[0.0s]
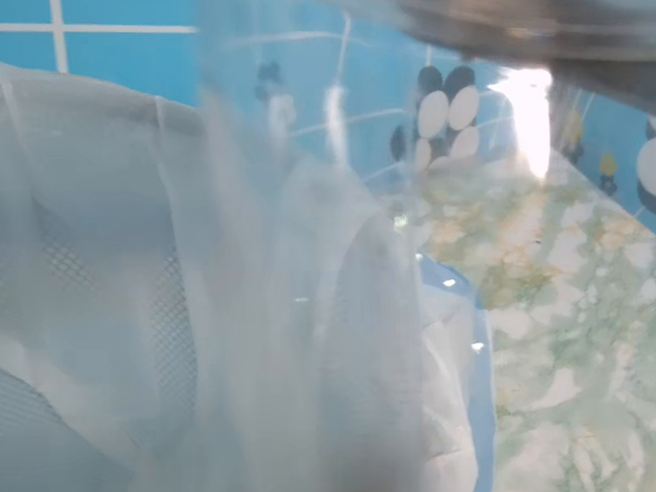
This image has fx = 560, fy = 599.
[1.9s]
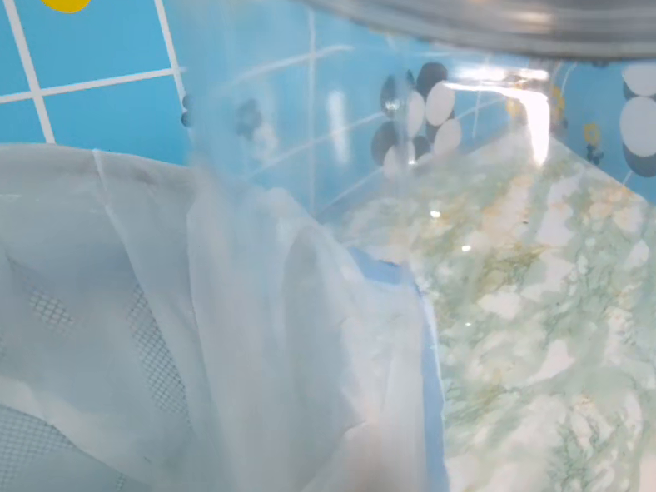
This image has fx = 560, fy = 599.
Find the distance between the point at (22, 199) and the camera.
The camera is separated from the point at (22, 199) by 283 millimetres.
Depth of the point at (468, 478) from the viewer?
Measured from the camera, the point at (468, 478) is 408 millimetres away.
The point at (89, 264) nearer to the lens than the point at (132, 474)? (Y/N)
Y
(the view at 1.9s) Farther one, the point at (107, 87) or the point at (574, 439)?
In terms of distance to the camera, between the point at (107, 87) and the point at (574, 439) the larger belongs to the point at (107, 87).
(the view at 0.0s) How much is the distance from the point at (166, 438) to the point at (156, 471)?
Measured in 3D, the distance from the point at (166, 438) to the point at (156, 471) is 31 millimetres.
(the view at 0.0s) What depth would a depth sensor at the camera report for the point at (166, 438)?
The point at (166, 438) lies at roughly 334 millimetres from the camera.
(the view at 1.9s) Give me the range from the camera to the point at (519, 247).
Relative to the camera, the point at (519, 247) sits at a depth of 513 millimetres.
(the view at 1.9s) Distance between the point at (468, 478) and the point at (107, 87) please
Going straight from the point at (468, 478) to the point at (107, 87) covers 412 millimetres.
